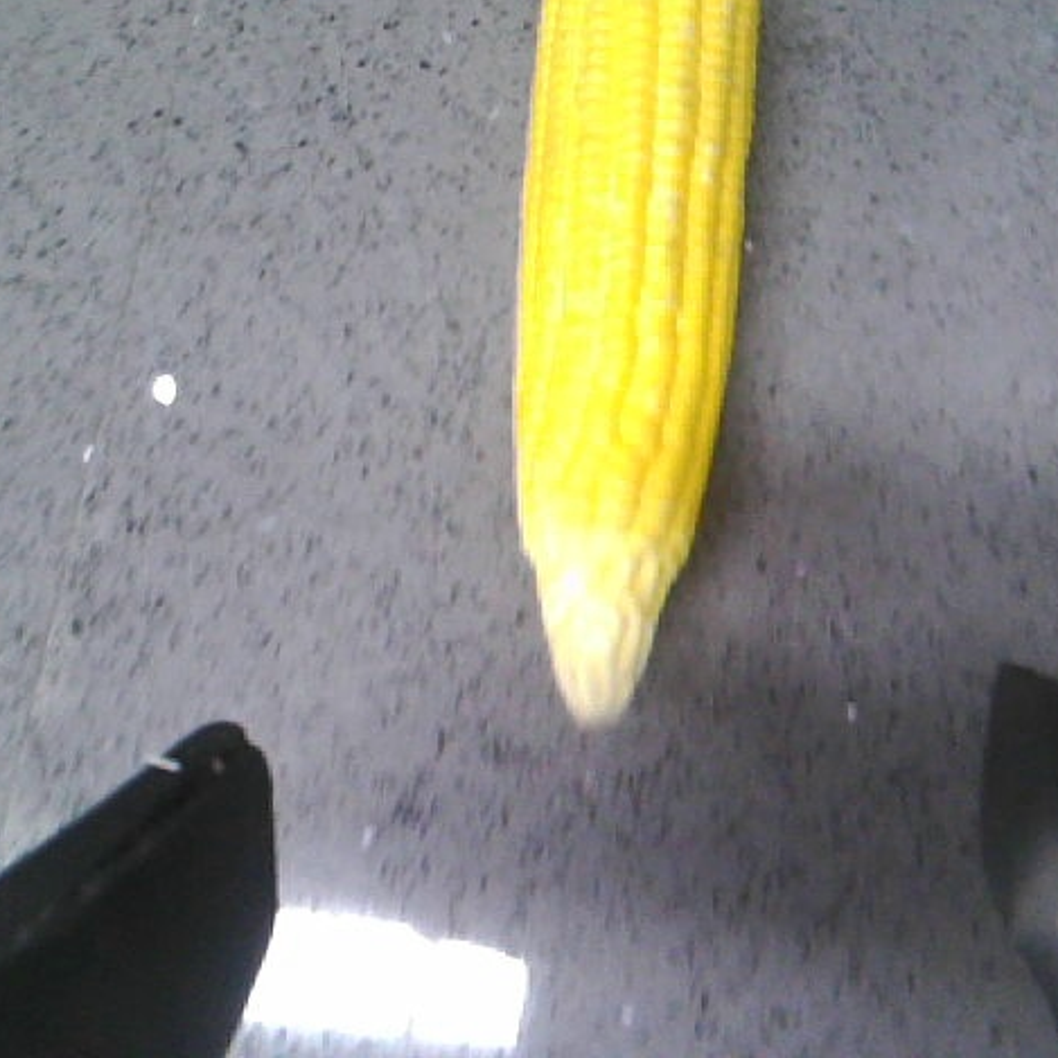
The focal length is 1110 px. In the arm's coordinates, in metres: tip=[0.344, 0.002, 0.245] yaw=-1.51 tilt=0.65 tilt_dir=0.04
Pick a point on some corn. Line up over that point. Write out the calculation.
Corn: pixel (646, 55)
Where the gripper would land: (631, 809)
Offset right in the picture: about 0.005 m
Offset up in the picture: about 0.149 m
Picture right, in the arm's axes = (cos(yaw), sin(yaw)) = (cos(-1.51), sin(-1.51)) = (0.061, -0.998)
Picture up, in the arm's axes = (-sin(yaw), cos(yaw)) = (0.998, 0.061)
Move = offset right * picture right + offset up * picture up = 0.005 * (0.061, -0.998) + 0.149 * (0.998, 0.061) = (0.149, 0.004) m
Goal = tip + move = (0.344, 0.002) + (0.149, 0.004) = (0.493, 0.006) m
Distance to move = sqrt(0.149^2 + 0.004^2) = 0.149 m
Lined up before moving (within 0.02 m)? 0.149 >= 0.02, so no
